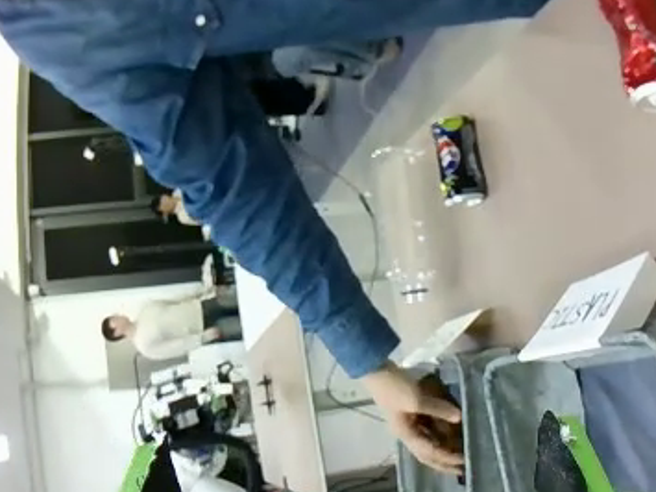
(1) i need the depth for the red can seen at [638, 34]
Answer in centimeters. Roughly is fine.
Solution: 49 cm
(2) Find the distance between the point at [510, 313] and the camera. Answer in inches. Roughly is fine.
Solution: 32 in
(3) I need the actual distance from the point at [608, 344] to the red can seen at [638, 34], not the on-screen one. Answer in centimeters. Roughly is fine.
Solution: 25 cm
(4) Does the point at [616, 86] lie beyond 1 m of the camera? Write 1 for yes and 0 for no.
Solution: 0
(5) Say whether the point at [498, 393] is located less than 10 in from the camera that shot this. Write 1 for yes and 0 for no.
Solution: 0
